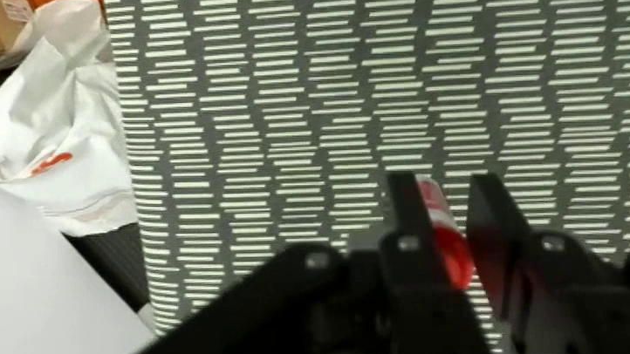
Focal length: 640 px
lens-to-surface at <402, 98> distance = 38 cm
more distant: the surface at <418, 32> or the surface at <35, 218> = the surface at <35, 218>
3D dist the surface at <402, 98> to the surface at <139, 291> = 84 cm
viewer distance to the surface at <322, 206> = 40 cm
